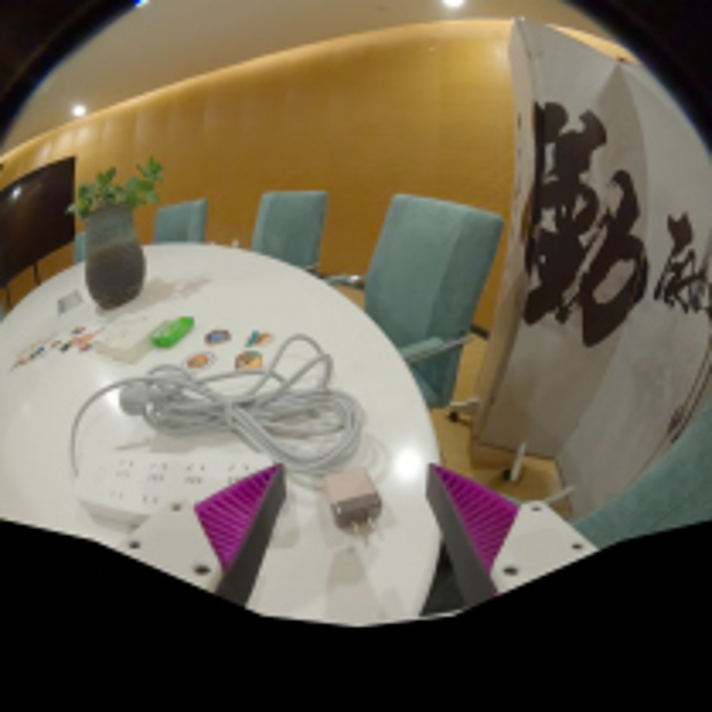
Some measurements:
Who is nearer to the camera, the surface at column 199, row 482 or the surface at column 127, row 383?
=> The surface at column 199, row 482 is closer to the camera.
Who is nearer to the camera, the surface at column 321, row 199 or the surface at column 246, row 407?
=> The surface at column 246, row 407 is closer to the camera.
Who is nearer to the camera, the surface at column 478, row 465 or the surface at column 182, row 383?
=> The surface at column 182, row 383 is closer to the camera.
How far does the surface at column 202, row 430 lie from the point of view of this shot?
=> The surface at column 202, row 430 sits about 294 millimeters away.
